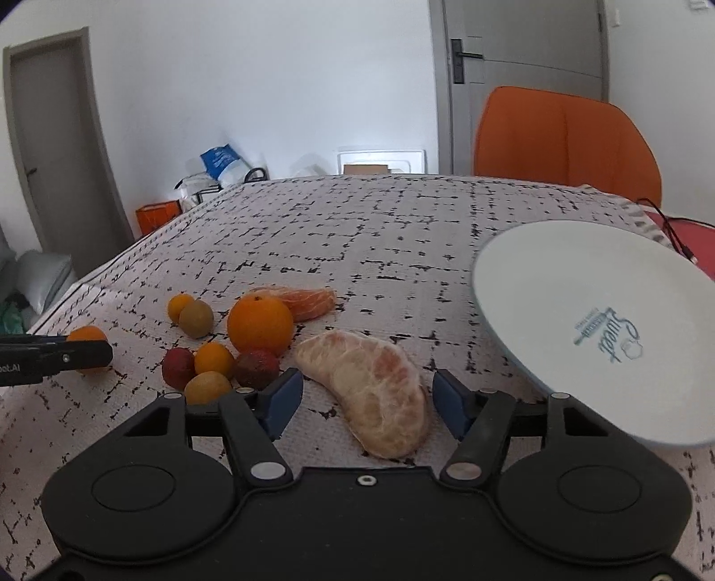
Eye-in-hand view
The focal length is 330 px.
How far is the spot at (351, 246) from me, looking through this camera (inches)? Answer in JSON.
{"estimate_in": 11}
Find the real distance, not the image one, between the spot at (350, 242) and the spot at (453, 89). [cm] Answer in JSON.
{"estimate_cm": 144}
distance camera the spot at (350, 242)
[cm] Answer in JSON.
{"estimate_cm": 30}
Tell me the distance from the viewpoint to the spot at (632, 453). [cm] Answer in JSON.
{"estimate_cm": 5}
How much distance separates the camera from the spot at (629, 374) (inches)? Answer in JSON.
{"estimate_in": 6}
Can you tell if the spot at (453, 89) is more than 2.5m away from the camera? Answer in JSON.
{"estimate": false}
